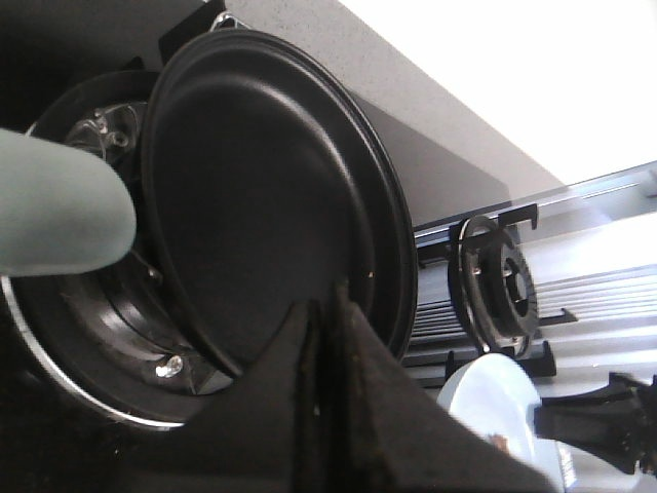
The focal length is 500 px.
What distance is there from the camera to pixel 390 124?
1.697ft

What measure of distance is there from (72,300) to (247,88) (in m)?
0.122

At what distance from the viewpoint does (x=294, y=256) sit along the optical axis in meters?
0.245

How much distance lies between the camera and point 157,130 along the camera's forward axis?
194 millimetres

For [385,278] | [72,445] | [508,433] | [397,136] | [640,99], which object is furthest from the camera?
[640,99]

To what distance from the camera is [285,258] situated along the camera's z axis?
23.9cm

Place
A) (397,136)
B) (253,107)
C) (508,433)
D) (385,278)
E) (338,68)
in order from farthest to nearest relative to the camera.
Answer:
(397,136) → (338,68) → (508,433) → (385,278) → (253,107)

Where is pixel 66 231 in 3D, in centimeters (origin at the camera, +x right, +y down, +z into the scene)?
(-6.0, 0.2, 11.6)

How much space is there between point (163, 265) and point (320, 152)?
0.466ft

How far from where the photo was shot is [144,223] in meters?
0.158

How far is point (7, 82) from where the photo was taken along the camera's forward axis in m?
0.219

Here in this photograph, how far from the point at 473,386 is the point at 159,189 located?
27.0cm

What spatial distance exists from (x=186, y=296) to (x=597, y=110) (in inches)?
32.14

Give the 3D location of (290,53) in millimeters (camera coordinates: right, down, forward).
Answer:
(-19, -83, 248)

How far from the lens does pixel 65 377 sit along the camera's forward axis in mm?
201

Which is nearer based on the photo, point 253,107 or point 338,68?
point 253,107

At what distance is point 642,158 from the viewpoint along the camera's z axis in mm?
1044

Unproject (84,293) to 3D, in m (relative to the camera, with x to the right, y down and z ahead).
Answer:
(-0.101, 0.029, 0.209)

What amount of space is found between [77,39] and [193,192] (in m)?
0.115

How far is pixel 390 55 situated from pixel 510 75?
0.657 ft

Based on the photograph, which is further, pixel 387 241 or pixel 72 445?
pixel 387 241

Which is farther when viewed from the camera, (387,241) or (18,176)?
(387,241)

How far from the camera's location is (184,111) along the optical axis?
210mm
